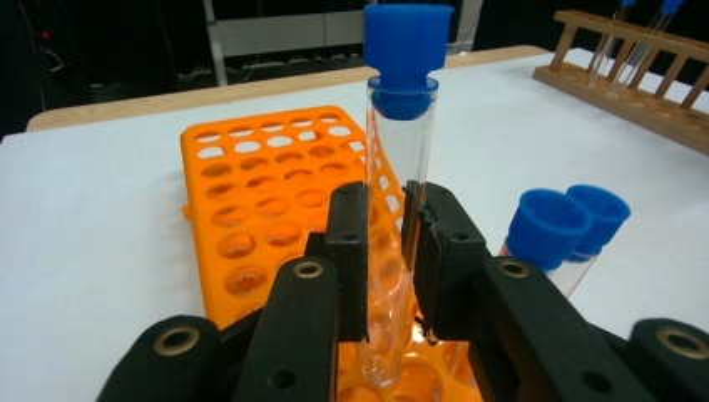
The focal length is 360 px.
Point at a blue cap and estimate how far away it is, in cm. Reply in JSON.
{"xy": [609, 210], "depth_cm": 10.4}
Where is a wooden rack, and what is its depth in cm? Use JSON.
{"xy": [678, 121], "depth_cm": 38.6}
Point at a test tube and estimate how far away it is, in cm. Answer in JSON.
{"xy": [407, 121], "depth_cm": 7.3}
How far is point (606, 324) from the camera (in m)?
0.206
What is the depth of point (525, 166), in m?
0.330
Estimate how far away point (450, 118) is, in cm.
39.9
